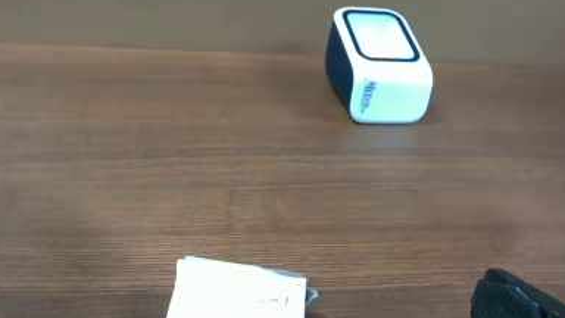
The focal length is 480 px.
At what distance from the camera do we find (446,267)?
14.24 inches

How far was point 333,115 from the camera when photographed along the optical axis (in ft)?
1.710

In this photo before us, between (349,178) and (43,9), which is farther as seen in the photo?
(43,9)

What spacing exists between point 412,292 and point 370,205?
0.286 ft

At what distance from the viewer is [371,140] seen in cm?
49.0

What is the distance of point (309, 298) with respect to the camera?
31.1cm

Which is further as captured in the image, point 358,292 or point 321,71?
point 321,71

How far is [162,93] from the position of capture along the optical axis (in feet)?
1.650

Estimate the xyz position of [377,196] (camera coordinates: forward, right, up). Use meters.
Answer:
(0.417, 0.079, -0.031)

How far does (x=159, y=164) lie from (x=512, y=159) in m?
0.348

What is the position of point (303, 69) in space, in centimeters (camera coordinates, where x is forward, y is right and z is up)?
(60.1, 2.6, 11.2)

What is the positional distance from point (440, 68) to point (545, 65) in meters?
0.184

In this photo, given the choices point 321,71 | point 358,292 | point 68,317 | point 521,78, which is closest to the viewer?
point 68,317

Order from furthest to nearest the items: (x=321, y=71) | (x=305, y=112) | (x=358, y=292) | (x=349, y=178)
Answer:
(x=321, y=71), (x=305, y=112), (x=349, y=178), (x=358, y=292)

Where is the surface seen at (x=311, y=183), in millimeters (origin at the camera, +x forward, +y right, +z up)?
(418, 23, -20)

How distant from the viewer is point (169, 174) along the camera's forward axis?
1.299 ft

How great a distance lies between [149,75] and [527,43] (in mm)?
534

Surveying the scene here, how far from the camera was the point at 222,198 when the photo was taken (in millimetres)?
383

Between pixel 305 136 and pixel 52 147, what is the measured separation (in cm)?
23.6

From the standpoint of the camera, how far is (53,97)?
46.4cm

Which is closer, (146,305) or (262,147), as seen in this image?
(146,305)

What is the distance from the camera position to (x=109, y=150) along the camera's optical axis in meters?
0.409

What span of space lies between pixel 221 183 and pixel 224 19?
0.277 meters
